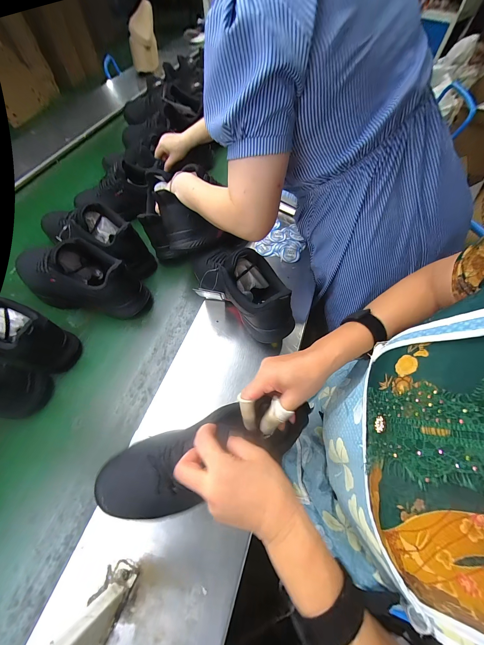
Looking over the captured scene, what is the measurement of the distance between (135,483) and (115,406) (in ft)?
0.627

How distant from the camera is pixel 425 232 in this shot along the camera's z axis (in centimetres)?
47.3

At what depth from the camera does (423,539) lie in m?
0.146

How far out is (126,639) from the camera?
309 mm

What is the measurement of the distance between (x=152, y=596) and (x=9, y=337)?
48.3 cm

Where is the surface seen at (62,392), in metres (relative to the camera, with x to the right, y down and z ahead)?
(-0.366, 0.142, 0.489)

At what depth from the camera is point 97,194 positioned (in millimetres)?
648

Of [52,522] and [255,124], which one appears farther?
[52,522]

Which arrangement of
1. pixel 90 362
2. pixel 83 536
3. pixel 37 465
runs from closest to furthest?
1. pixel 83 536
2. pixel 37 465
3. pixel 90 362

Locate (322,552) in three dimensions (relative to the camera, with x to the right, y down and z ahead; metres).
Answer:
(0.068, 0.194, 0.203)

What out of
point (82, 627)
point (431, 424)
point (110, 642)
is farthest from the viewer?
point (110, 642)

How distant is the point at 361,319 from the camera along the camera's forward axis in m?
0.311

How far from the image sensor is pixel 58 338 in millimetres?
500

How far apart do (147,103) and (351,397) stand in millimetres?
1098

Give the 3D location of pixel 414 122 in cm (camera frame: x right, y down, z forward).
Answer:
(26.8, -31.0, 37.3)

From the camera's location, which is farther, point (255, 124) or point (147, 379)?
point (147, 379)

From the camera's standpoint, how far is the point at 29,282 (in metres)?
0.552

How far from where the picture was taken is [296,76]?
0.892ft

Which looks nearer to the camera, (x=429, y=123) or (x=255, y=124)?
(x=255, y=124)

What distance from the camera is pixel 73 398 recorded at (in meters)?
0.483

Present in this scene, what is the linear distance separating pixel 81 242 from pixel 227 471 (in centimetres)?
51.7

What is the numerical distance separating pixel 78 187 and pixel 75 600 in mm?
1136

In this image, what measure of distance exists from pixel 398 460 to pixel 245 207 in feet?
1.172
